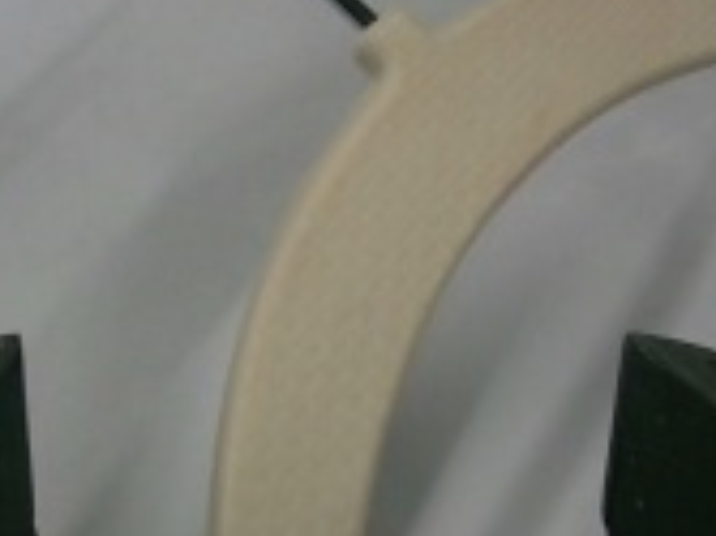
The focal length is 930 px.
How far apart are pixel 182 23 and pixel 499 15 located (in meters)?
0.085

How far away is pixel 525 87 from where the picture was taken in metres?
0.105

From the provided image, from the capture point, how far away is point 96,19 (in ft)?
0.554

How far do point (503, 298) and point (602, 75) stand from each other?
0.056 meters

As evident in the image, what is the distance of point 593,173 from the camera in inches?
7.06

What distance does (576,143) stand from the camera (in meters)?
0.183

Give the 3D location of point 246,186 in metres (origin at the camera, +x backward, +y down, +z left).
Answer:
(-0.158, -0.014, 0.019)

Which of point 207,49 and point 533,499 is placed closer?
point 533,499

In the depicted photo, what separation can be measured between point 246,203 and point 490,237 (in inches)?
1.68

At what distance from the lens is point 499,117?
103 mm

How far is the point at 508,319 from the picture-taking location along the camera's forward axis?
15.6 centimetres

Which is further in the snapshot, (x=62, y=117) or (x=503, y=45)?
(x=62, y=117)

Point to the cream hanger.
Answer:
(349,285)

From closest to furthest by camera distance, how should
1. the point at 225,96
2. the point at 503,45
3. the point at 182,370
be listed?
the point at 503,45 < the point at 182,370 < the point at 225,96

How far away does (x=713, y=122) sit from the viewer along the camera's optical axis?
195mm

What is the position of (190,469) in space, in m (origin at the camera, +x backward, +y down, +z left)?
(-0.129, 0.029, 0.024)

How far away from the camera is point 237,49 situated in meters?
0.173

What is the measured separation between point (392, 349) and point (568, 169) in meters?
0.095
